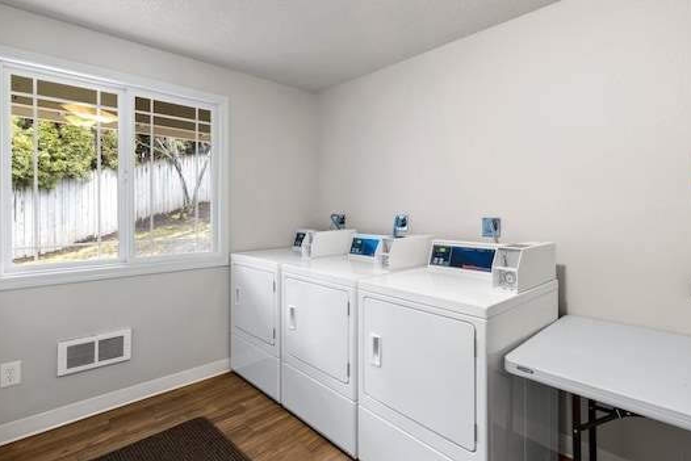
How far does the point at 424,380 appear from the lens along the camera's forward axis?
1605mm

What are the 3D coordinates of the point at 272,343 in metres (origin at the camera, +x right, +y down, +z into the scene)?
(-0.49, 0.77, 2.60)

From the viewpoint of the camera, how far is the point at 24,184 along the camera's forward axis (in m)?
2.34

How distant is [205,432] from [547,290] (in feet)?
6.92

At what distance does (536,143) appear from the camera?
2.03 metres

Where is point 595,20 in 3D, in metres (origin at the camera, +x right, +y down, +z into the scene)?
(1.30, -1.09, 1.78)

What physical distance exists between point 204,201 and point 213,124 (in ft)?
2.07

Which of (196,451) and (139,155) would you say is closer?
(196,451)

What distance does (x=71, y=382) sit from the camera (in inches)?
97.2

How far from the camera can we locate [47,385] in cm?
239

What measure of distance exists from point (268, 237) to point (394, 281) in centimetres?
176

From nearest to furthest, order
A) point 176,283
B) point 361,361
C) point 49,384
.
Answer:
point 361,361 < point 49,384 < point 176,283

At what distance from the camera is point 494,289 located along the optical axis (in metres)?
1.65

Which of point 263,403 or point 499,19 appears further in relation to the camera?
point 263,403

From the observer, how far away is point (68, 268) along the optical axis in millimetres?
2476

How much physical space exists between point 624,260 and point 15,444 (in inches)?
136

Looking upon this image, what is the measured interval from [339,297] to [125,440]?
4.93 ft

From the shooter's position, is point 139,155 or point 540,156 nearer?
point 540,156

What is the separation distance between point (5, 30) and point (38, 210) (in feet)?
3.36

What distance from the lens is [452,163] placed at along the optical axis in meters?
2.45

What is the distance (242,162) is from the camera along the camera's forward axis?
10.3 ft

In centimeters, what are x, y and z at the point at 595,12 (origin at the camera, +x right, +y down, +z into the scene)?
(130, -113, 177)

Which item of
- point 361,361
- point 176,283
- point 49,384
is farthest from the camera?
point 176,283
